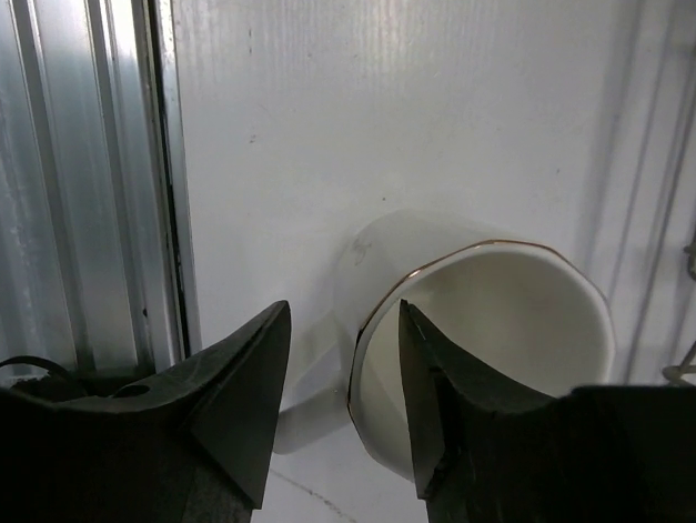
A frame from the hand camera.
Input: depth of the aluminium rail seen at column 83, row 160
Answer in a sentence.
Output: The estimated depth of the aluminium rail seen at column 83, row 160 from the camera is 202 mm.
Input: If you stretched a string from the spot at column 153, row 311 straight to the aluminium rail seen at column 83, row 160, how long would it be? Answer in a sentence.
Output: Measured point to point, the spot at column 153, row 311 and the aluminium rail seen at column 83, row 160 are 79 mm apart.
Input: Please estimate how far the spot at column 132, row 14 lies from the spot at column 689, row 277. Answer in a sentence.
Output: The straight-line distance between the spot at column 132, row 14 and the spot at column 689, row 277 is 329 mm.
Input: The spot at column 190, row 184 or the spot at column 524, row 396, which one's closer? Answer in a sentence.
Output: Between the spot at column 190, row 184 and the spot at column 524, row 396, the nearer to the camera turns out to be the spot at column 524, row 396.
